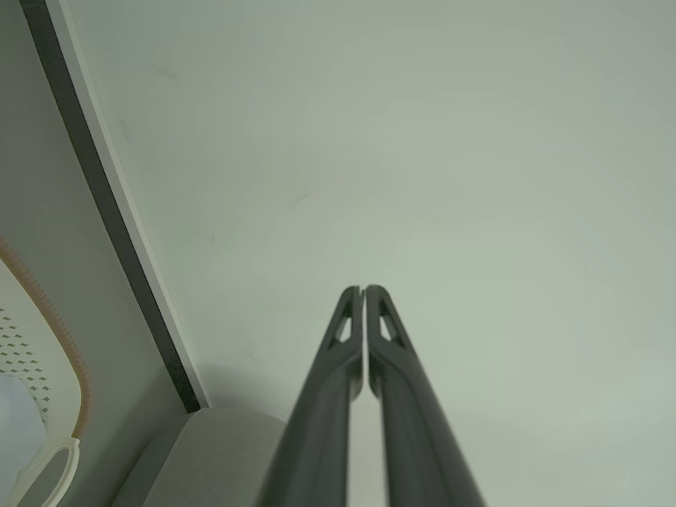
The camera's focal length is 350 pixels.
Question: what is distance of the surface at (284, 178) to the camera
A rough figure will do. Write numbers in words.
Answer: Fifty-nine centimetres

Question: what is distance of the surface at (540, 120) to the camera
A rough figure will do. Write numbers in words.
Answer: Fifty-two centimetres

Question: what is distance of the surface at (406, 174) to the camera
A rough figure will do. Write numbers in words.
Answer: Fifty-seven centimetres

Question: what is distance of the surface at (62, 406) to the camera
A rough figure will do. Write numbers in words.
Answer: Forty-one centimetres

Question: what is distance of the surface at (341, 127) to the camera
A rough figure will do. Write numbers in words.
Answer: Fifty-five centimetres

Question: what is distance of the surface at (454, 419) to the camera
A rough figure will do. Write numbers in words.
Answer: Eighty-two centimetres

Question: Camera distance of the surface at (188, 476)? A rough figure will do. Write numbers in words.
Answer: Fifty-nine centimetres

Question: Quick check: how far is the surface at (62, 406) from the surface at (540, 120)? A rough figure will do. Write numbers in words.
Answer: Seventy-six centimetres

